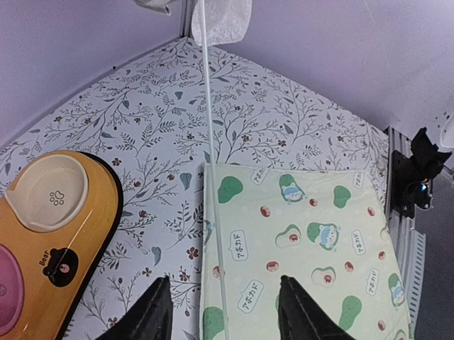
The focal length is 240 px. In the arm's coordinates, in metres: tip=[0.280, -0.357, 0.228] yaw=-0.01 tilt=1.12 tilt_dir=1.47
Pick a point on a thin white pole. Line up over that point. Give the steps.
Thin white pole: at (223, 294)
Spot straight below the gripper: (194, 315)
Error right in the image ≈ 0.034 m
Error up in the image ≈ 0.027 m
Image right, in the arm's axes = (cos(yaw), sin(yaw)) = (cos(-0.01), sin(-0.01)) = (1.000, -0.010)
Image up, in the arm's axes = (-sin(yaw), cos(yaw)) = (0.010, 1.000)
Move = error right * image right + error up * image up = 0.034 * (1.000, -0.010) + 0.027 * (0.010, 1.000) = (0.034, 0.027) m
New position = tip + move = (0.280, -0.357) + (0.034, 0.027) = (0.314, -0.330) m
Length of the move = sqrt(0.034^2 + 0.027^2) = 0.043 m
Lined up before the move (within 0.02 m)? 0.043 >= 0.02, so no
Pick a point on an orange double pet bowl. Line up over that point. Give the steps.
Orange double pet bowl: at (62, 205)
Spot straight below the gripper: (194, 315)
Error right in the image ≈ -0.207 m
Error up in the image ≈ 0.121 m
Image right, in the arm's axes = (cos(yaw), sin(yaw)) = (cos(-0.01), sin(-0.01)) = (1.000, -0.010)
Image up, in the arm's axes = (-sin(yaw), cos(yaw)) = (0.010, 1.000)
Move = error right * image right + error up * image up = -0.207 * (1.000, -0.010) + 0.121 * (0.010, 1.000) = (-0.206, 0.123) m
New position = tip + move = (0.280, -0.357) + (-0.206, 0.123) = (0.074, -0.234) m
Length of the move = sqrt((-0.206)^2 + 0.123^2) = 0.240 m
Lined up before the move (within 0.02 m)? 0.240 >= 0.02, so no
